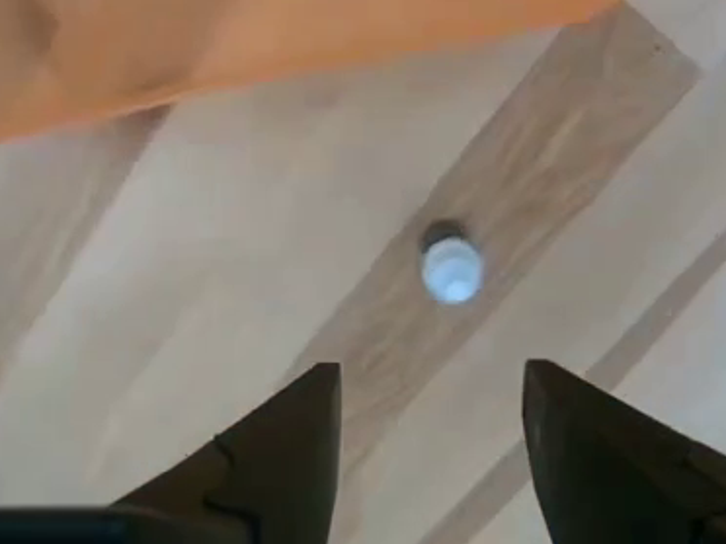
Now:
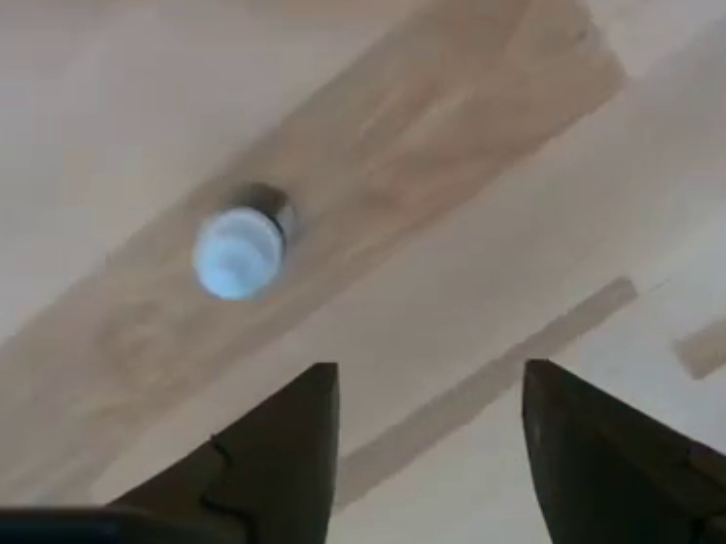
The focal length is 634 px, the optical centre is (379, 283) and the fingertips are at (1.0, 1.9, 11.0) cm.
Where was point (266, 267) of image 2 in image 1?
[481, 274]
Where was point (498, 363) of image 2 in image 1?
[649, 312]
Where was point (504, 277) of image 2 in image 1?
[640, 242]
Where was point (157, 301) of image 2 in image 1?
[387, 321]
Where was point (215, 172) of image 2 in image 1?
[412, 216]
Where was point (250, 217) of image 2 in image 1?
[461, 242]
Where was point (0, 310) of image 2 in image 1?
[278, 353]
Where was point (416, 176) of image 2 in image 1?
[556, 183]
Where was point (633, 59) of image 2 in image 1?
[703, 55]
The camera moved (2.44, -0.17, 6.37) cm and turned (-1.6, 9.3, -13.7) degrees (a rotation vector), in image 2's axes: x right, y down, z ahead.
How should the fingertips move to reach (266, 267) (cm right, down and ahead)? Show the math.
Same point in image 1: (481, 274)
Lens distortion: small
Corrected for the turn = (481, 274) rotated by (1.6, -9.3, 13.7) degrees = (380, 269)
Parallax in x = 380 - 266 = 114 px
Pixels from centre = 380 - 379 = 1 px
Depth = (focal length · move right - pixels from centre · move ahead) / parallax = (634 · 2.44 - 1 · 6.37) / 114 = (1546.96 - 6.37) / 114 = 1540.59 / 114 = 13.5 cm
Right of the camera = (x - centre x) · depth / focal length = (266 - 379) · 13.5 / 634 = -2.4 cm
Down from the camera = (y - centre y) · depth / focal length = (267 - 283) · 13.5 / 634 = -0.3 cm
From the fingertips = (right, down, depth) - fingertips = (-2.4, -0.3, 13.5) - (1.0, 1.9, 11.0) = (-3.4, -2.2, 2.5) cm
Between the fingers? no
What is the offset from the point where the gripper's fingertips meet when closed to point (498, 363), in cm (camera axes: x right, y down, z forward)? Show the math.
Same point in image 1: (649, 312)
Lens distortion: small, but the point shifts too little to triangulate reliably
Estimated depth ≈ 19.2 cm
Right of the camera = (x - centre x) · depth / focal length = (498 - 379) · 19.2 / 634 = 3.6 cm
Down from the camera = (y - centre y) · depth / focal length = (363 - 283) · 19.2 / 634 = 2.4 cm
From the fingertips = (right, down, depth) - fingertips = (3.6, 2.4, 19.2) - (1.0, 1.9, 11.0) = (2.6, 0.5, 8.2) cm
Between the fingers? no
